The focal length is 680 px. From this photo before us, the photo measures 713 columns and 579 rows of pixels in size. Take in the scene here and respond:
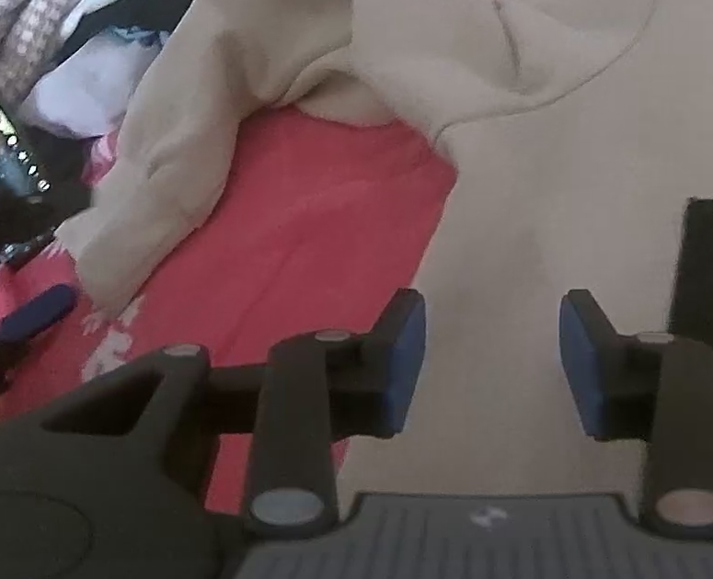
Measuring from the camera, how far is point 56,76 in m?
0.455

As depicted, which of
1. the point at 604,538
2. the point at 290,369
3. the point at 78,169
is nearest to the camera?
the point at 604,538

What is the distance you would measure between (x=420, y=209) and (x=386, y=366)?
16.6 cm

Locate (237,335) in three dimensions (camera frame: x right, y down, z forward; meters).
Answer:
(-0.049, 0.020, 0.282)

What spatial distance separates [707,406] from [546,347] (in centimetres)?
10.0

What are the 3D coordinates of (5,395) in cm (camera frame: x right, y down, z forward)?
(-20.2, 6.8, 35.3)

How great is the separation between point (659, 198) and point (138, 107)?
290 millimetres

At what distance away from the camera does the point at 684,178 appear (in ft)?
0.632

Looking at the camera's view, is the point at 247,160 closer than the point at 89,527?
No

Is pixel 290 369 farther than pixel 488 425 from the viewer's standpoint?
No

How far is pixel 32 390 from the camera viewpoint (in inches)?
13.62

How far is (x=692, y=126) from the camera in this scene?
0.199 metres

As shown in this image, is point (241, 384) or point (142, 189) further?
point (142, 189)

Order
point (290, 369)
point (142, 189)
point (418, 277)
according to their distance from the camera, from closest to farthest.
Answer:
point (290, 369), point (418, 277), point (142, 189)

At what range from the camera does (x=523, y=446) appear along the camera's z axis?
0.162m

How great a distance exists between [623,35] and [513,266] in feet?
0.349

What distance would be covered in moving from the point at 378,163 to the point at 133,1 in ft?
0.924

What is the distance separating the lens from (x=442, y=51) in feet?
0.854

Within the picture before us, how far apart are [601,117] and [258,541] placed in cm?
20.3

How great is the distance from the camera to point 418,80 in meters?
0.256

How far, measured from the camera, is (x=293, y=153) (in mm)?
335

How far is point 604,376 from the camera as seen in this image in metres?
0.092

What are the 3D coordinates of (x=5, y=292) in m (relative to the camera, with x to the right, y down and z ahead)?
(-0.245, 0.013, 0.435)
